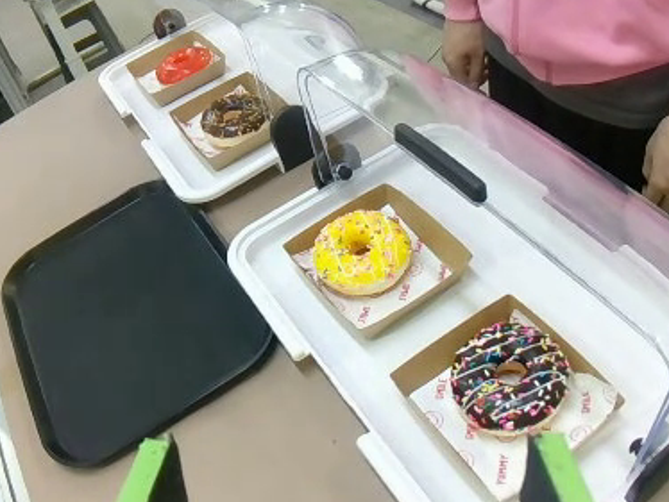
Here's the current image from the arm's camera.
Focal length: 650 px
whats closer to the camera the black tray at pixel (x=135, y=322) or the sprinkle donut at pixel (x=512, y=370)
the sprinkle donut

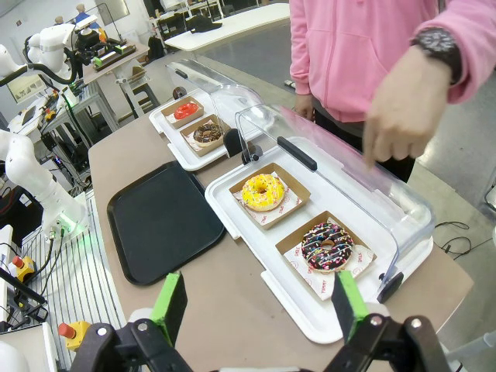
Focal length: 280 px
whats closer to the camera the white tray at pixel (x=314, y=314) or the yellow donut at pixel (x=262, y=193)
the white tray

